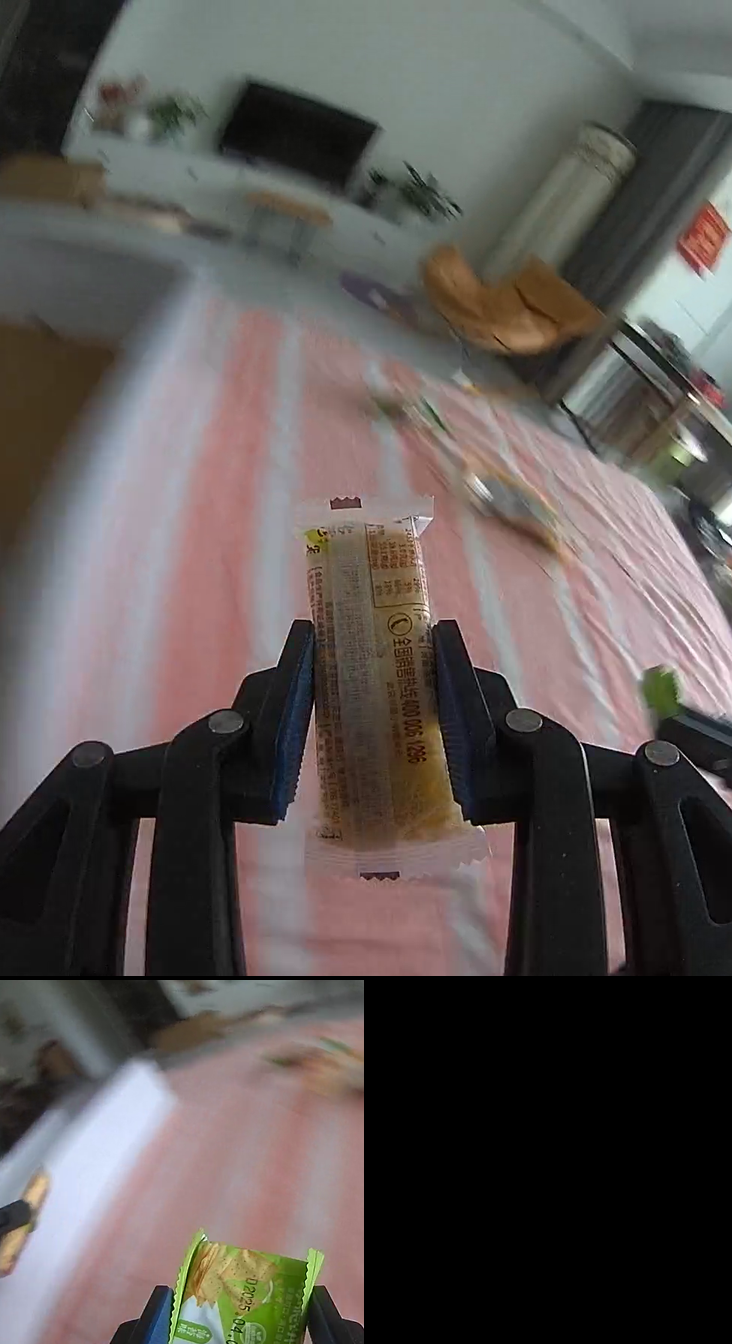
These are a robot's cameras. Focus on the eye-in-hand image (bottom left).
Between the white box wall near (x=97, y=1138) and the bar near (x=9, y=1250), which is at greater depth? white box wall
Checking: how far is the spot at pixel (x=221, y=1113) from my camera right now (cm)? 43.9
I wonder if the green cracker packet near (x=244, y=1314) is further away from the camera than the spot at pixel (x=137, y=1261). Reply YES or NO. NO
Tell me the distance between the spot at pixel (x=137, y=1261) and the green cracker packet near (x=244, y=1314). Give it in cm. 23.2
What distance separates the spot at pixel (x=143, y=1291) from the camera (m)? 0.272
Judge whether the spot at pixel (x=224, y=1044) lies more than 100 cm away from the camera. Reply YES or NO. YES
